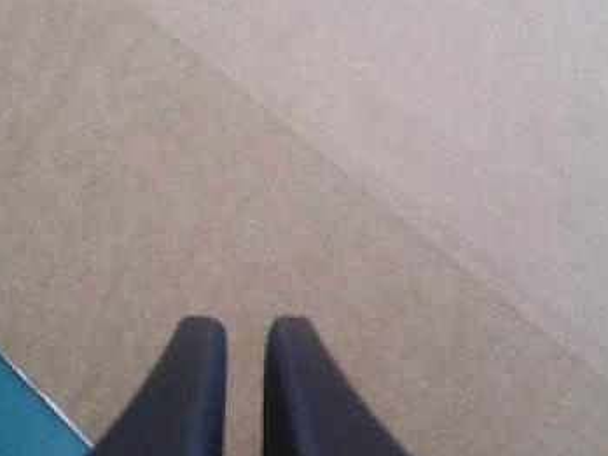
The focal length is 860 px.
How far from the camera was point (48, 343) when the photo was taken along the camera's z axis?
0.784 feet

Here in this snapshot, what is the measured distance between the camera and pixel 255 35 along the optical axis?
0.27 m

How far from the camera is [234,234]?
24.5 cm

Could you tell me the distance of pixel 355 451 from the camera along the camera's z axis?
0.286 feet

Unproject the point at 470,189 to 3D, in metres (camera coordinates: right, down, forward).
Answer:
(0.048, -0.011, 0.255)

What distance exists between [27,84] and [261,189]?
3.12 inches

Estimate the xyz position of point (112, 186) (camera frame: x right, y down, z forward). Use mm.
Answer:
(-56, -12, 248)

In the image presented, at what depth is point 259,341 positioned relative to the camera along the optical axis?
238mm

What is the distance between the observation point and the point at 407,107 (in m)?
0.26

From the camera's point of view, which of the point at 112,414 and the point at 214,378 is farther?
the point at 112,414

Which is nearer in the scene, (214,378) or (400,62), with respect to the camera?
(214,378)

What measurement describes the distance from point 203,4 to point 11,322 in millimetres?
114

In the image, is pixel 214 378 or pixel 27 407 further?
pixel 27 407

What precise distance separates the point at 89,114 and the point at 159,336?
0.230ft

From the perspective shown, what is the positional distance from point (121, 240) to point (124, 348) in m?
0.03

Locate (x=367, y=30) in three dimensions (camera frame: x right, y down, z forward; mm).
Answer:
(20, -62, 268)

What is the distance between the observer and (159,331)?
0.24 meters

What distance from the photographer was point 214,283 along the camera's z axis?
242 millimetres

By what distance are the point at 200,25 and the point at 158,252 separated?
75mm

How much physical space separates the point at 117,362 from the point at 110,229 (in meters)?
0.04

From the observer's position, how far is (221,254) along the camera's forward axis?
244 millimetres
